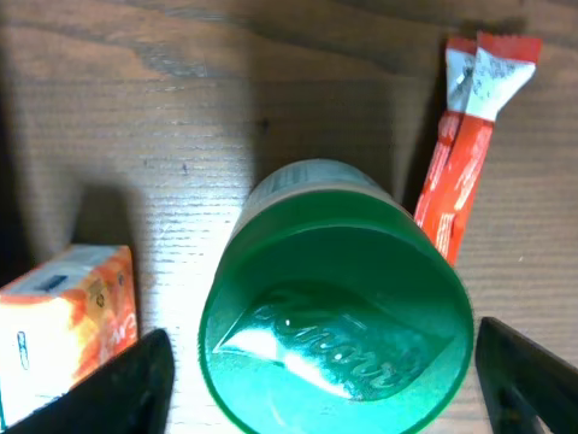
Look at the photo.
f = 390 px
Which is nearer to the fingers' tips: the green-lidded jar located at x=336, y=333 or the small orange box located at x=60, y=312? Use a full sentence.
The hand is nearer to either the green-lidded jar or the small orange box, and that one is the green-lidded jar.
